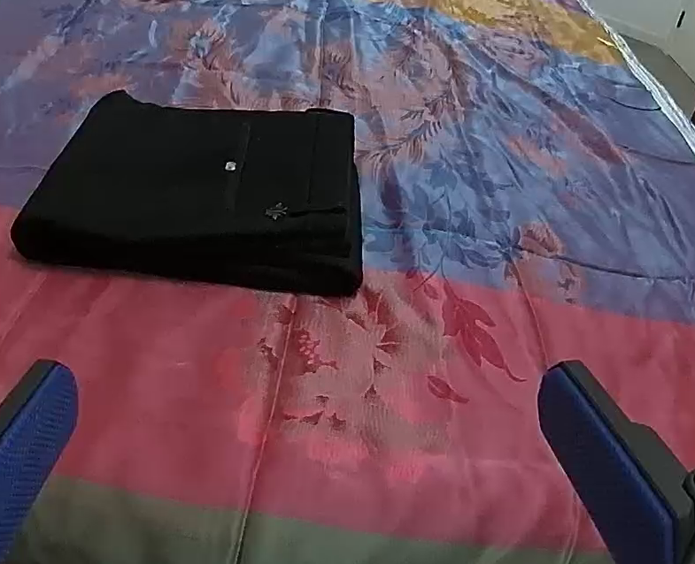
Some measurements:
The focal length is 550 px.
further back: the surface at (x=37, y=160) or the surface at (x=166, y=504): surface at (x=37, y=160)
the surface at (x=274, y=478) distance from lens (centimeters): 31.7
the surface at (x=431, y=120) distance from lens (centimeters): 65.7
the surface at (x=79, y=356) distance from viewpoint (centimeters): 34.9
